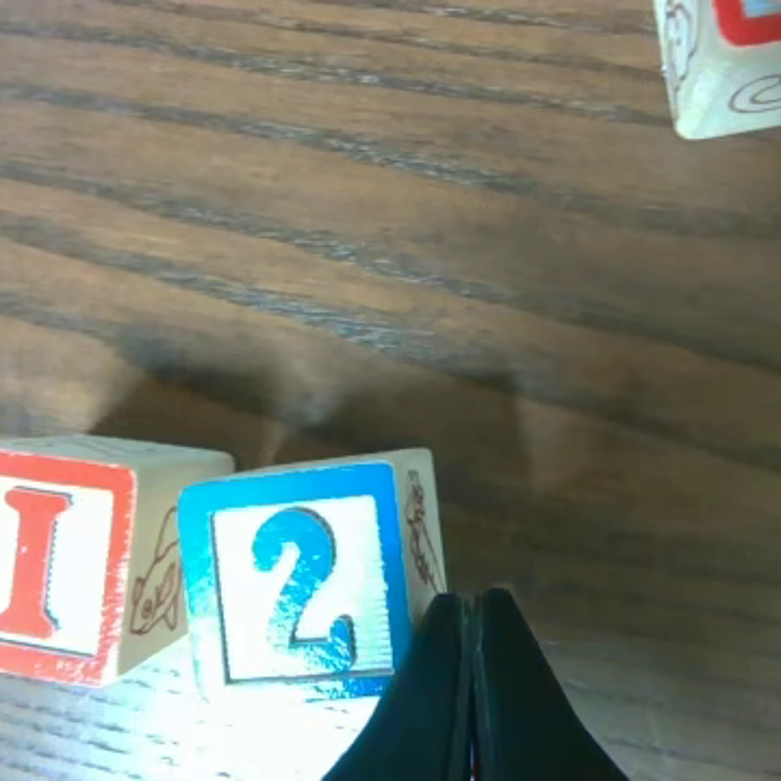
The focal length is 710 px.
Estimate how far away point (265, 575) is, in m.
0.087
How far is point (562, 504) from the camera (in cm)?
11.5
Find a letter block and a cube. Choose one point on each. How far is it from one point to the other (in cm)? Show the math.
Letter block: pixel (775, 63), depth ~ 9.0 cm
Cube: pixel (311, 552), depth ~ 8.6 cm
Offset across the image ~ 8.6 cm
Depth offset = 9.0 - 8.6 = 0.4 cm
Total distance = sqrt(offset across the image**2 + depth offset**2) = sqrt(8.6**2 + 0.4**2) = 8.6 cm
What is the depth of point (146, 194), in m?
0.126
